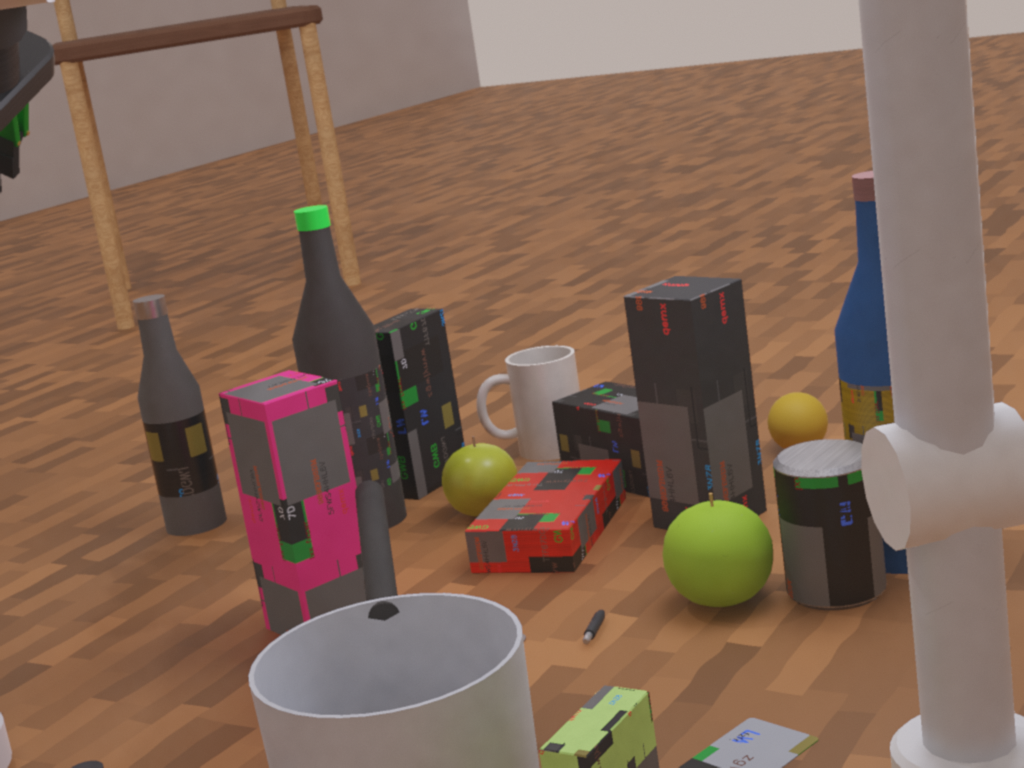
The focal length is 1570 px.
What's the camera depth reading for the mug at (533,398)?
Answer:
1.57 m.
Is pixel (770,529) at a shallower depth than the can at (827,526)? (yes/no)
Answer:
no
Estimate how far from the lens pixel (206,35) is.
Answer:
2.48 m or so.
